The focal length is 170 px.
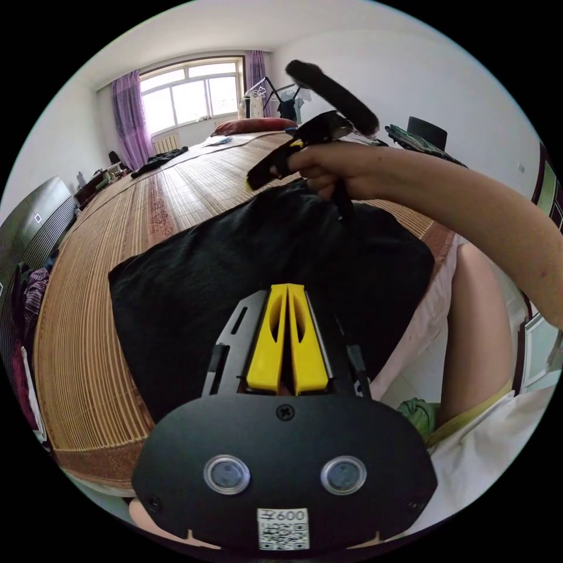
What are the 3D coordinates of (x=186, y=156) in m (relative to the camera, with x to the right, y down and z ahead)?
(-1.213, -1.617, 1.434)

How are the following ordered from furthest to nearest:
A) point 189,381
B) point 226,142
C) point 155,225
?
point 226,142 → point 155,225 → point 189,381

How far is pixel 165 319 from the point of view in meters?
0.294

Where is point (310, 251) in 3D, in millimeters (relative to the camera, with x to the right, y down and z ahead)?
(65, -92, 413)

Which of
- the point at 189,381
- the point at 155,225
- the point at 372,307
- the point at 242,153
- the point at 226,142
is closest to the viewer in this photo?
the point at 189,381

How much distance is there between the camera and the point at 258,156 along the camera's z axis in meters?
1.032

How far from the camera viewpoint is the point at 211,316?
307mm

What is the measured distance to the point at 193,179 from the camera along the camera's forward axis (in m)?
0.846

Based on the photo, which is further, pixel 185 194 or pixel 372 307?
pixel 185 194

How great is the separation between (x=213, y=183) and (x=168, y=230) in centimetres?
42.4

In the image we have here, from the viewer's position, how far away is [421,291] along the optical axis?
367 millimetres

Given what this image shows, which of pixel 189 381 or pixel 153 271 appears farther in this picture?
pixel 153 271

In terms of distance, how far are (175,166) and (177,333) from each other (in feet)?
5.816

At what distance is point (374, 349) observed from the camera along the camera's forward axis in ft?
0.949

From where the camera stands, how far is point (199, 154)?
135.6 cm

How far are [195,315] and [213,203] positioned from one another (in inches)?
21.26

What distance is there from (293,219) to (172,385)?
1.706ft

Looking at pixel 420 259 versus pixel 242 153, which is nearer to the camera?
pixel 420 259

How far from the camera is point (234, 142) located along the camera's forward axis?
153.9cm

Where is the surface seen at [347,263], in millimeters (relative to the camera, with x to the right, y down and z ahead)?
(157, -62, 397)

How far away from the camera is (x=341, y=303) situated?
340 mm

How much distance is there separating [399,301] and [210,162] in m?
1.550

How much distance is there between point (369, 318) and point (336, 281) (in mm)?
110
